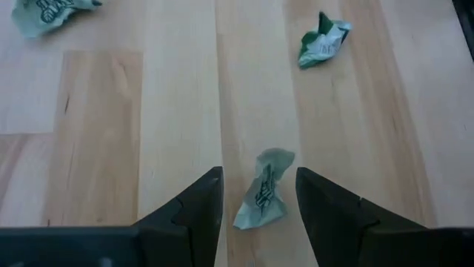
Measured along the approach axis, the fingertips are short of the small green scrap at 321,41 by 6.0 centimetres.
The left-right offset of the small green scrap at 321,41 with respect to the end effector is 4.0 centimetres right.
As shown by the wrist cam, the gripper reaches the small green scrap at 321,41 in aim by moving up.
